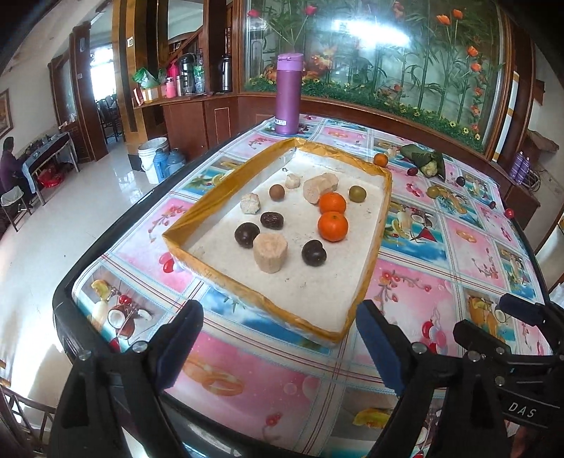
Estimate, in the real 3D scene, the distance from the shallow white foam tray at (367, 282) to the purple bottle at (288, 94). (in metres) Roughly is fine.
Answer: approx 0.47 metres
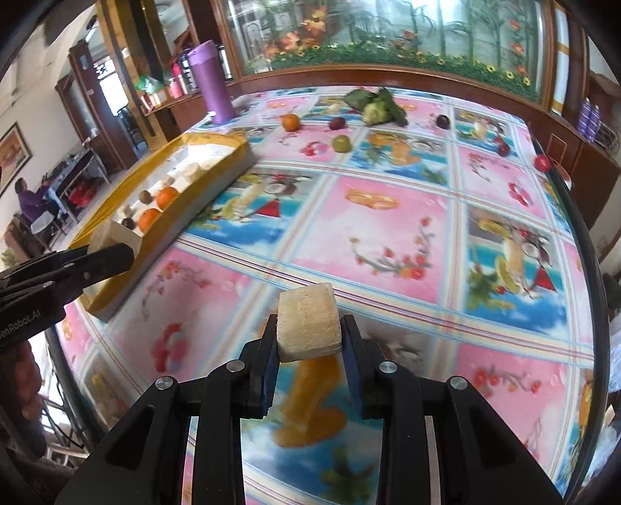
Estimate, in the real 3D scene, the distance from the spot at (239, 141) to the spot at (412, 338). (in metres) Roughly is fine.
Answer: approx 0.31 metres
